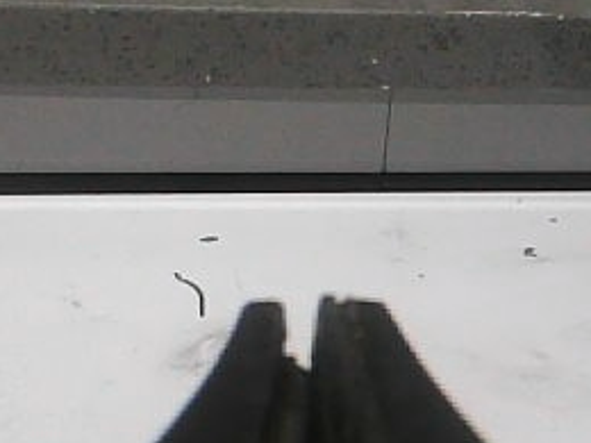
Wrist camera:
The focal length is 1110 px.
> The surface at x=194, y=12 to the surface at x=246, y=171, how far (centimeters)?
Approx. 8.8 cm
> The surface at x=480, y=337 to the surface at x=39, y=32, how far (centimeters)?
Approx. 23.6 cm
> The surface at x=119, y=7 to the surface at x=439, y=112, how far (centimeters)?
Approx. 16.2 cm
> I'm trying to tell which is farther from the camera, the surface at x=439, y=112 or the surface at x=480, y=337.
The surface at x=439, y=112
